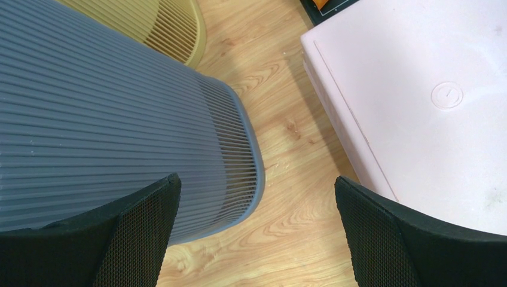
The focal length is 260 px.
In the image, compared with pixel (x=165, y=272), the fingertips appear higher.
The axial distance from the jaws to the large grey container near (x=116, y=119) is 4 centimeters.
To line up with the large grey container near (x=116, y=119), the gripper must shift left.
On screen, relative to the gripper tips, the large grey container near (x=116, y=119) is higher.
